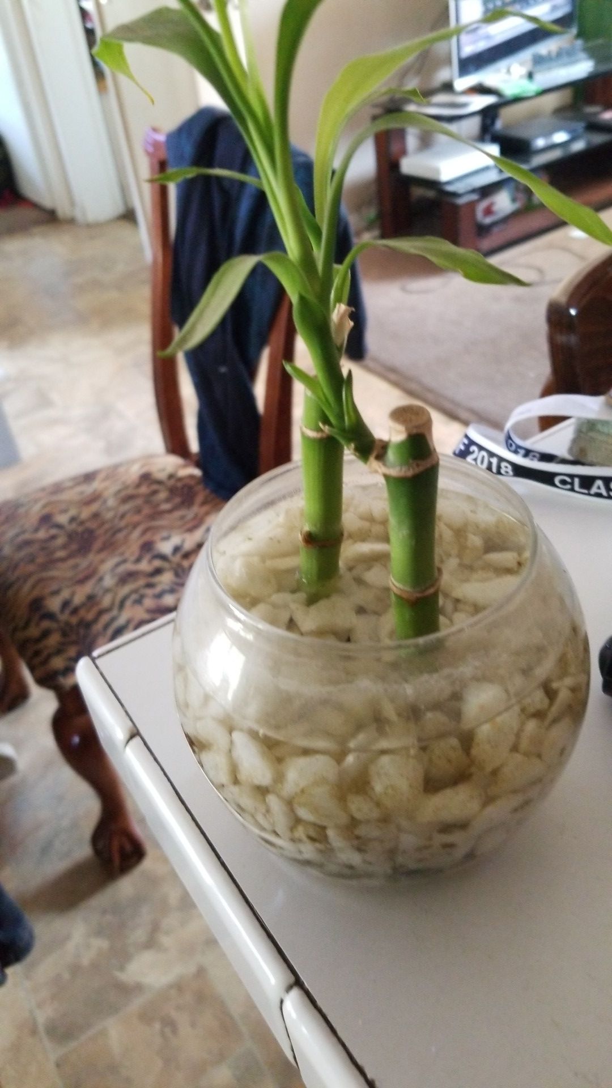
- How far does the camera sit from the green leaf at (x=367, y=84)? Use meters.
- 0.391 meters
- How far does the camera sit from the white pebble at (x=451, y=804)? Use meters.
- 0.429 meters
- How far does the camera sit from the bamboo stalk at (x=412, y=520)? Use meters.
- 0.400 meters
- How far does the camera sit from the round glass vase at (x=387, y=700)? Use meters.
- 0.419 meters
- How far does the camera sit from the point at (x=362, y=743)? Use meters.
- 0.421 meters
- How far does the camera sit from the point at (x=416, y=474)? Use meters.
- 0.391 meters
